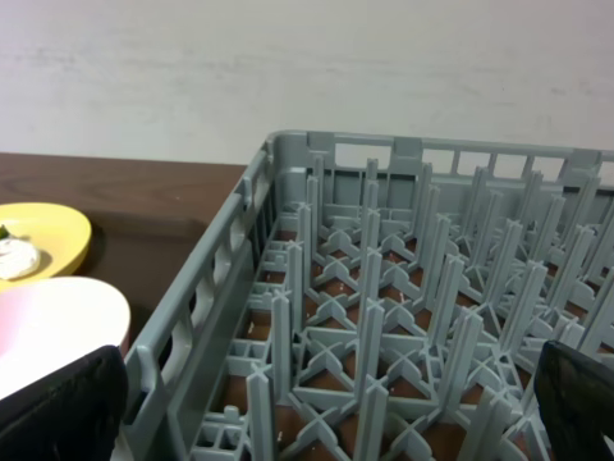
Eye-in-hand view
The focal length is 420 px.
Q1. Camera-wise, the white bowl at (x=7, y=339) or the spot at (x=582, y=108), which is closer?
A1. white bowl at (x=7, y=339)

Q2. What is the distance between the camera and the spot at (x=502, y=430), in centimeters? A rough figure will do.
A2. 18

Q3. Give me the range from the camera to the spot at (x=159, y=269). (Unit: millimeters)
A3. 400

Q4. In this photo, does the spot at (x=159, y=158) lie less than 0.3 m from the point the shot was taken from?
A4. No

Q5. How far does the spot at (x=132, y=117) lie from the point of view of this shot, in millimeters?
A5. 595

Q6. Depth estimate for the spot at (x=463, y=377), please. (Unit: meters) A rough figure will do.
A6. 0.24

